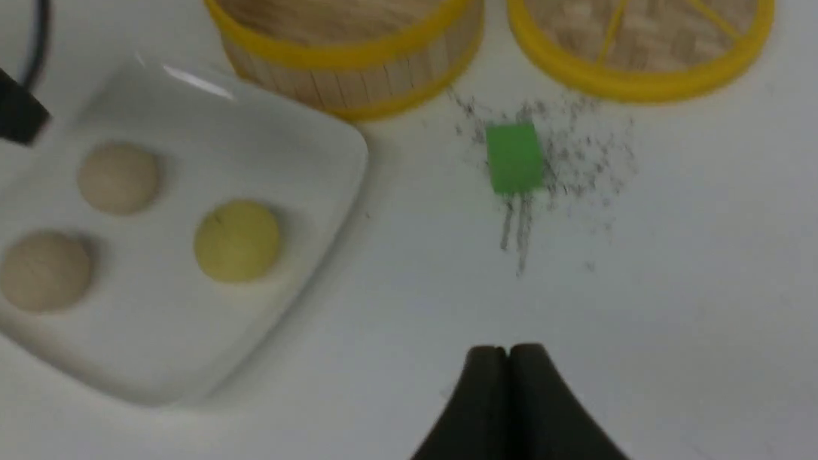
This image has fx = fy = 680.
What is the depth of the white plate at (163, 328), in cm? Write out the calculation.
Physical size ≈ 23.3 cm
Opposite edges: (63, 371), (247, 84)
Size in the image = √((247 - 63)² + (371 - 84)²) = 341 px
Depth = focal length · physical size / size in the image = 680 · 23.3 / 341 = 46.5 cm
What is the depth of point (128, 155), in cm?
47.9
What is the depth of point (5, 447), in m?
0.395
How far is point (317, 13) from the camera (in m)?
0.546
